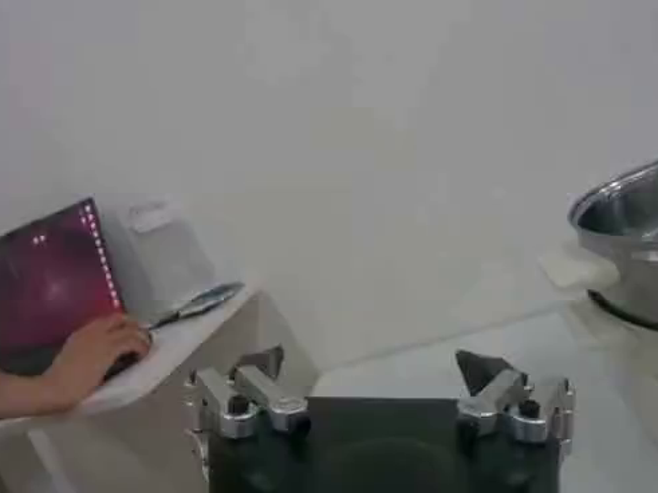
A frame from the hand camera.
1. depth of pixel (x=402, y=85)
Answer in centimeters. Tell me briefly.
Close to 67.3cm.
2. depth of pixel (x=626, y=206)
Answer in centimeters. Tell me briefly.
Close to 44.8cm.
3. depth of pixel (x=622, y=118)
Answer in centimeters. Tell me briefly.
Close to 61.2cm.
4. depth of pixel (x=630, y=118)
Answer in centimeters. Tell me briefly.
Close to 60.9cm.
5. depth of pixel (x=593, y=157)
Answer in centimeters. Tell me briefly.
Close to 63.5cm.
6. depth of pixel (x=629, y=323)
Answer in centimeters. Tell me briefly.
Close to 33.7cm.
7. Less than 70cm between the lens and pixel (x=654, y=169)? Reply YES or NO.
YES.
